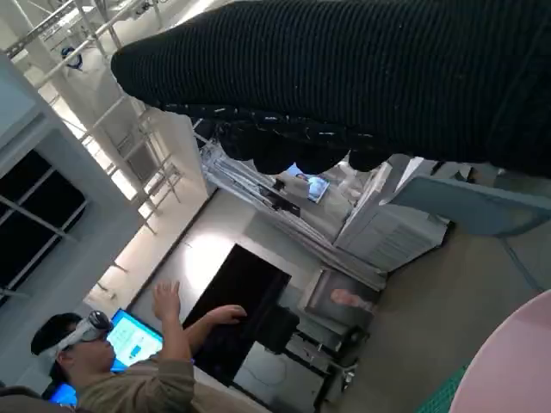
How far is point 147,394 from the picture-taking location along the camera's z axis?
2.714 feet

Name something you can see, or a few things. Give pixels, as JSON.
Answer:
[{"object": "glove", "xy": [362, 77]}, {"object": "person", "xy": [129, 390]}]

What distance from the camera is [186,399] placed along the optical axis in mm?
828

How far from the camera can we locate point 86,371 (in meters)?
0.951
